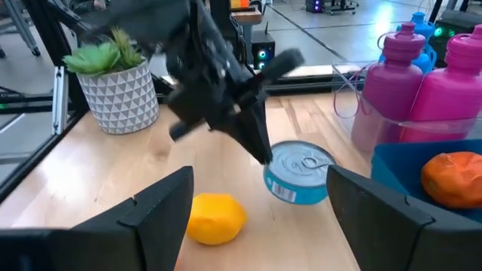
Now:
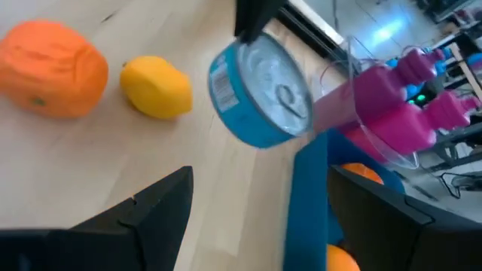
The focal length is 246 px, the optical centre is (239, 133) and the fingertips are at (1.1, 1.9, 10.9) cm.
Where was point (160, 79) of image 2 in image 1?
[209, 212]
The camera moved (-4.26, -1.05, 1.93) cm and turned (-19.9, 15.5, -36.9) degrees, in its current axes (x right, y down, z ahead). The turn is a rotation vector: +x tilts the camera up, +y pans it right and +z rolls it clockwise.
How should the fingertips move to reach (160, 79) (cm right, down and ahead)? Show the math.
In image 1: (209, 212)
Lens distortion: small
Corrected for the turn = (209, 212) rotated by (19.9, -15.5, 36.9) degrees = (126, 75)
Disparity in x = 126 - 160 = -34 px
Pixels from centre = 126 - 239 = -113 px
Depth = (focal length · move right - pixels from centre · move ahead) / disparity = (246 · (-4.26) - (-113) · 1.93) / (-34) = (-1047.96 - (-218.09)) / (-34) = -829.87 / (-34) = 24.4 cm
Right of the camera = (x - centre x) · depth / focal length = (160 - 239) · 24.4 / 246 = -7.8 cm
Down from the camera = (y - centre y) · depth / focal length = (79 - 133) · 24.4 / 246 = -5.4 cm
From the fingertips = (right, down, depth) - fingertips = (-7.8, -5.4, 24.4) - (1.1, 1.9, 10.9) = (-8.9, -7.3, 13.5) cm
Is that point where the fingertips would close? no
